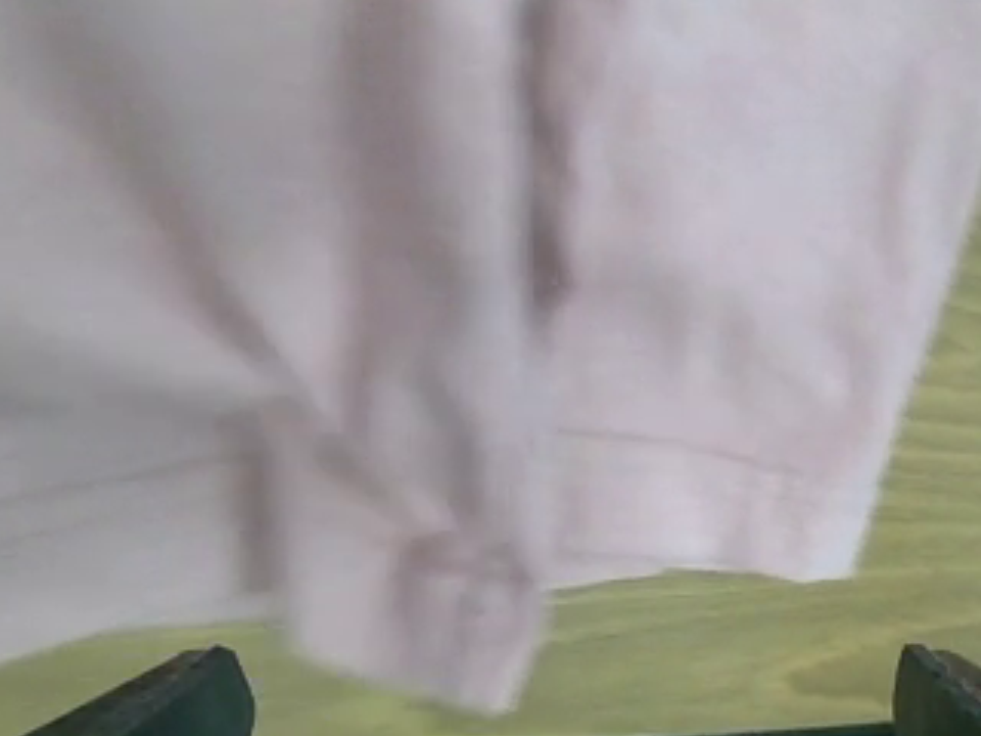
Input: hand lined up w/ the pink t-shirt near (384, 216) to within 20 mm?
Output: no
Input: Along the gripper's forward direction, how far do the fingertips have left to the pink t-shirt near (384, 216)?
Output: About 9.6 cm.
